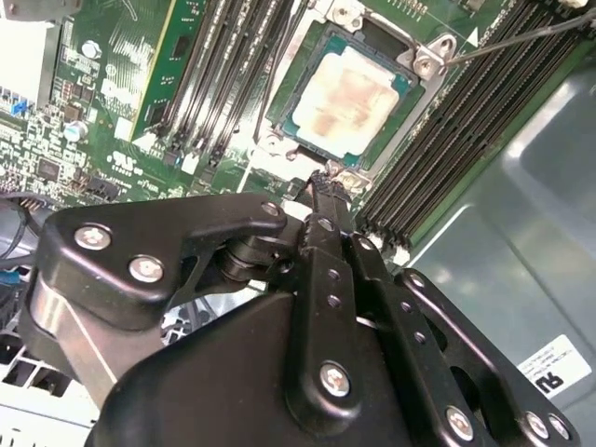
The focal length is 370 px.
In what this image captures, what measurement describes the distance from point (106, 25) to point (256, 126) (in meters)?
0.083

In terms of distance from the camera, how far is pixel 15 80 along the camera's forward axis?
17.7 cm

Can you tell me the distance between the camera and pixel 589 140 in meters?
0.164

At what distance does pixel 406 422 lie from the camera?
70mm

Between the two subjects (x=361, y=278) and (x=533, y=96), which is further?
(x=533, y=96)

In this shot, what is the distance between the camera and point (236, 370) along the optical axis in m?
0.063

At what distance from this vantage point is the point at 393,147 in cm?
20.2

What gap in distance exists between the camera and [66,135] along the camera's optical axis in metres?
0.193

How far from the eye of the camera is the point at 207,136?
19.7cm

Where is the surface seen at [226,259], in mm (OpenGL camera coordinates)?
(-20, -11, -108)

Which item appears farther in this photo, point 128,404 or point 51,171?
point 51,171

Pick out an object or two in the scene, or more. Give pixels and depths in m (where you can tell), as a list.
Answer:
- thin wire locking lever (522, 35)
- small square silver-topped cpu (354, 99): 0.181 m

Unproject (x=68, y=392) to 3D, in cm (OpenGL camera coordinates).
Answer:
(-13.4, -10.1, -21.5)

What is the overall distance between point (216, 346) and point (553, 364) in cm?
13.3

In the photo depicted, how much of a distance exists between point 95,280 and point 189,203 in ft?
0.121

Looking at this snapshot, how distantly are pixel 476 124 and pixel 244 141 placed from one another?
12.3 cm

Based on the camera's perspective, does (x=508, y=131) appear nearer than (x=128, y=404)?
No

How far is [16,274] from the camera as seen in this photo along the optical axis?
245mm
